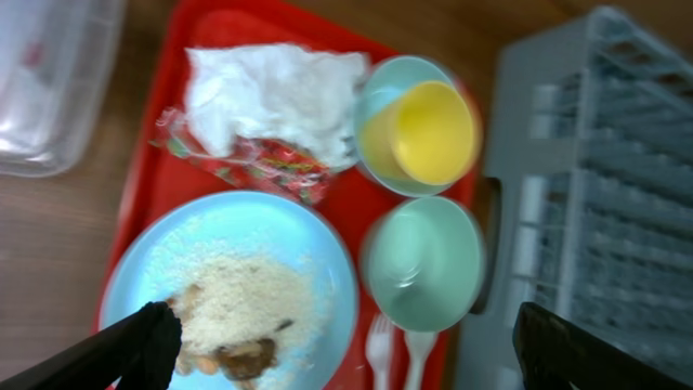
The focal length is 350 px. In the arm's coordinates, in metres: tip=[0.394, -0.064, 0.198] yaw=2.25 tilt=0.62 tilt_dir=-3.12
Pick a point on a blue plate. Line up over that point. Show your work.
Blue plate: pixel (244, 222)
Where the gripper would land: (244, 243)
Error right in the image ≈ 0.000 m
Error up in the image ≈ 0.017 m
Image right, in the arm's axes = (cos(yaw), sin(yaw)) = (cos(2.25), sin(2.25)) = (-0.628, 0.778)
Image up, in the arm's axes = (-sin(yaw), cos(yaw)) = (-0.778, -0.628)
Move = error right × image right + error up × image up = 0.000 × (-0.628, 0.778) + 0.017 × (-0.778, -0.628) = (-0.013, -0.011) m
Goal = tip + move = (0.394, -0.064) + (-0.013, -0.011) = (0.381, -0.075) m
Distance to move = √((-0.013)² + (-0.011)²) = 0.017 m
Lined up already (within 0.02 m)? 0.017 < 0.02, so yes
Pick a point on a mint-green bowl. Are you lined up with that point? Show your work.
Mint-green bowl: pixel (422, 256)
Where the gripper would land: (244, 243)
Error right in the image ≈ 0.176 m
Error up in the image ≈ -0.019 m
Image right, in the arm's axes = (cos(yaw), sin(yaw)) = (cos(2.25), sin(2.25)) = (-0.628, 0.778)
Image up, in the arm's axes = (-sin(yaw), cos(yaw)) = (-0.778, -0.628)
Move = error right × image right + error up × image up = 0.176 × (-0.628, 0.778) + (-0.019) × (-0.778, -0.628) = (-0.096, 0.149) m
Goal = tip + move = (0.394, -0.064) + (-0.096, 0.149) = (0.298, 0.085) m
Distance to move = √((-0.096)² + 0.149²) = 0.177 m
Lined up (within 0.02 m)? 0.177 ≥ 0.02, so no
